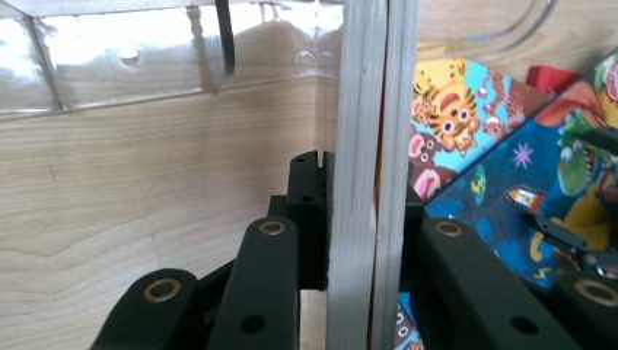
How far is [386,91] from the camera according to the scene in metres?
0.068

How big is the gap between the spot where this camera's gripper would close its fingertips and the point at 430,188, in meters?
0.152

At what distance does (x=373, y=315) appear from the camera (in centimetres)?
7.4

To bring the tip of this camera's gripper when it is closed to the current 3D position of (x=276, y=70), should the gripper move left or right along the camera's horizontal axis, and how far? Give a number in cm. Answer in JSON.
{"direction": "left", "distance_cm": 3.1}

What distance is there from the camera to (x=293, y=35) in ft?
0.653

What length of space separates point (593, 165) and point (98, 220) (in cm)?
39.4

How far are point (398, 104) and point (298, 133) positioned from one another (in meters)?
0.151

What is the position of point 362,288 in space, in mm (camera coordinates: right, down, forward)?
(12, 26, 73)

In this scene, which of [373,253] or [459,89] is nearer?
[373,253]

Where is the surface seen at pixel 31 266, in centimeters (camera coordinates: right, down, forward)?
(-16.4, 5.4, 18.6)

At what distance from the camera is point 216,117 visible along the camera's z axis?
19.7cm

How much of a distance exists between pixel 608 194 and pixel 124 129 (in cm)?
40.8

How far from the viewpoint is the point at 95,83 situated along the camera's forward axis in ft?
0.569

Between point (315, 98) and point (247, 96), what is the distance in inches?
1.79

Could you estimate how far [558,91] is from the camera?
26.7cm

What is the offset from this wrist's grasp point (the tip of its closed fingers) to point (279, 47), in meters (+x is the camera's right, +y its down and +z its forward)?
(-0.029, -0.082, 0.086)

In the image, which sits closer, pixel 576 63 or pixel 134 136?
pixel 134 136

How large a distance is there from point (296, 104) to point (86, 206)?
14.2cm

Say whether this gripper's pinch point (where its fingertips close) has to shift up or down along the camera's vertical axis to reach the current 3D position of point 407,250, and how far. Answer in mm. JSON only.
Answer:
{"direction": "down", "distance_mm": 18}

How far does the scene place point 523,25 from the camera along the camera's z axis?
25.4cm

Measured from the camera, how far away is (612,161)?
11.26 inches

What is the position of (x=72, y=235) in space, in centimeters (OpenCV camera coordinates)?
(-14.2, 3.6, 18.9)

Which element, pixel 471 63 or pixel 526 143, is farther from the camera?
pixel 526 143

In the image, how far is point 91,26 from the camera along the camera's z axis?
6.56 inches

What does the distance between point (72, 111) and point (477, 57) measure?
0.917 ft

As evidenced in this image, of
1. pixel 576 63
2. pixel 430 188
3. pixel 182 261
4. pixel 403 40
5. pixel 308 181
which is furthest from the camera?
pixel 576 63

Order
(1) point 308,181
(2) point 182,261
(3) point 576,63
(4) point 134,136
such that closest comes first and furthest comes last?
(1) point 308,181
(4) point 134,136
(2) point 182,261
(3) point 576,63
